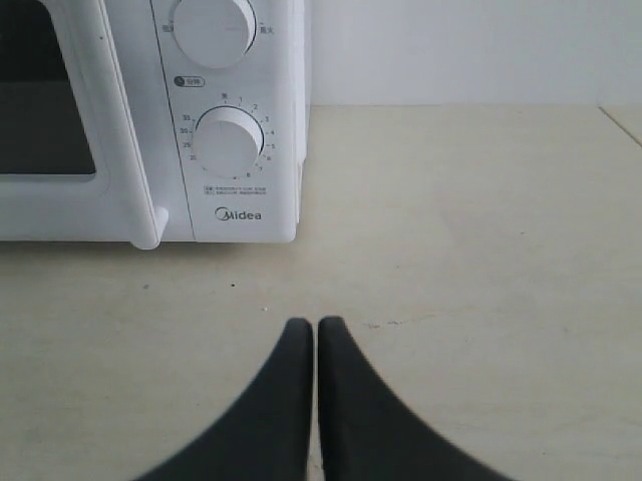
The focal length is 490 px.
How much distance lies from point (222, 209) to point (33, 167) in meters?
0.142

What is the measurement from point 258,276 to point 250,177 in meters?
0.083

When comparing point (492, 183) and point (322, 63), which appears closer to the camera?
point (492, 183)

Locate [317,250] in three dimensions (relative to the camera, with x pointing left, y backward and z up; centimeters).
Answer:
(0.1, -41.4, -2.5)

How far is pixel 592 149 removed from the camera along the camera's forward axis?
1.814 ft

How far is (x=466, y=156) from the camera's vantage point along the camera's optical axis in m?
0.543

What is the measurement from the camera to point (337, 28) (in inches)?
23.52

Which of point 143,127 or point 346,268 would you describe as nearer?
point 143,127

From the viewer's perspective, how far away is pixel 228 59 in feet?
0.951

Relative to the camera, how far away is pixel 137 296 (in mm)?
371

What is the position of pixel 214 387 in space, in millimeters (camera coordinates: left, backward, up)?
(65, -306, -103)

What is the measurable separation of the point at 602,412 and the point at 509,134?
366mm

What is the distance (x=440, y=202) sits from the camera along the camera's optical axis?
47.0cm

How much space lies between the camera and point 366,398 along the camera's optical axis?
80 millimetres

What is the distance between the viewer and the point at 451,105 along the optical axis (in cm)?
65.4

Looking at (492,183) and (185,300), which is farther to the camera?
(492,183)

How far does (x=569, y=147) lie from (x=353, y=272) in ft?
1.065

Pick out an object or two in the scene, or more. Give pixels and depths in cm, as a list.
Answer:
- microwave (241, 229): 37.7 cm
